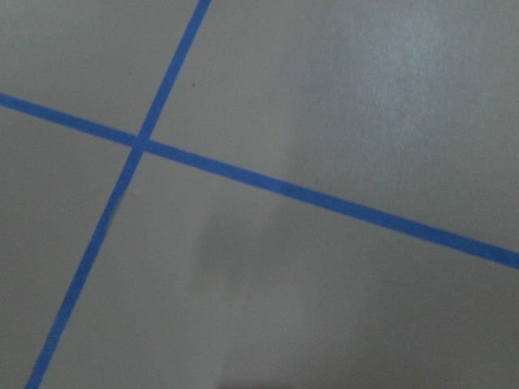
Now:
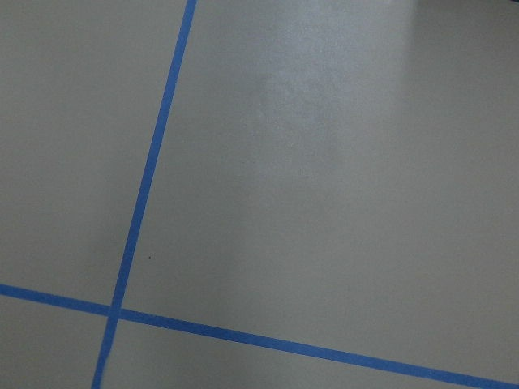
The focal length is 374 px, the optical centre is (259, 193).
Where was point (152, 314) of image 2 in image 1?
[186, 152]
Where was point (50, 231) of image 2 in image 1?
[86, 47]
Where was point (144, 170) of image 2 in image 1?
out of view
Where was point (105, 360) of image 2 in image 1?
[119, 200]
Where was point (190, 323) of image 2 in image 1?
[232, 169]
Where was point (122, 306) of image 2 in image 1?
[151, 137]
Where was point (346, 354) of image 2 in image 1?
[450, 240]
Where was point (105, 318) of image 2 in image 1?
[129, 150]
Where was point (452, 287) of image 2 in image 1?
out of view
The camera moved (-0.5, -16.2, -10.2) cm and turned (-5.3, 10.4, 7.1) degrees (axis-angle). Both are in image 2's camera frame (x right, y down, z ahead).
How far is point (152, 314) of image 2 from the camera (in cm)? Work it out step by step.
Same point in image 1: (186, 152)
Lens distortion: small
With the camera's turn undone = (186, 152) rotated by (5.3, -10.4, -7.1) degrees = (103, 128)
Disparity in y = 128 - 314 = -186 px
Pixels from centre = 128 - 193 = -65 px
Depth = (focal length * move down - pixels from centre * move ahead) / disparity = (374 * (-16.2) - (-65) * (-10.2)) / (-186) = (-6058.8 - 663) / (-186) = -6721.8 / (-186) = 36.1 cm
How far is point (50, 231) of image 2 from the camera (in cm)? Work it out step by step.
Same point in image 1: (86, 47)
Lens distortion: small
With the camera's turn undone = (86, 47) rotated by (5.3, -10.4, -7.1) degrees = (-38, 16)
Disparity in y = 16 - 231 = -215 px
Pixels from centre = 16 - 193 = -177 px
Depth = (focal length * move down - pixels from centre * move ahead) / disparity = (374 * (-16.2) - (-177) * (-10.2)) / (-215) = (-6058.8 - 1805.4) / (-215) = -7864.2 / (-215) = 36.6 cm
